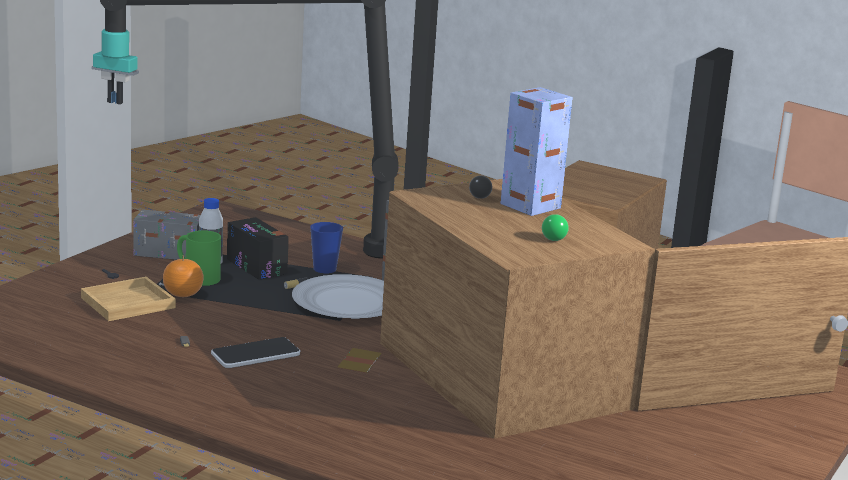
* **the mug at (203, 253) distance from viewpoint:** 2.79 m.
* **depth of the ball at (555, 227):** 2.32 m.
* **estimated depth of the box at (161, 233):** 2.91 m.
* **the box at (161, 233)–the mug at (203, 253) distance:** 0.16 m.
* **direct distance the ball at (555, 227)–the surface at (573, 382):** 0.25 m.
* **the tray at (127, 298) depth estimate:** 2.73 m.
